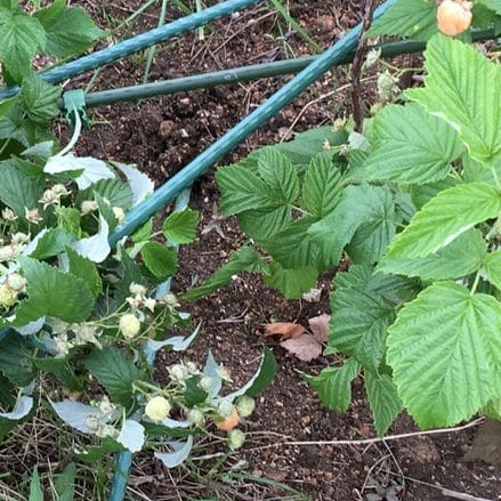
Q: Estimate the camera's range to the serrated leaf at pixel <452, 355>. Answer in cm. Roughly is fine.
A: About 99 centimeters.
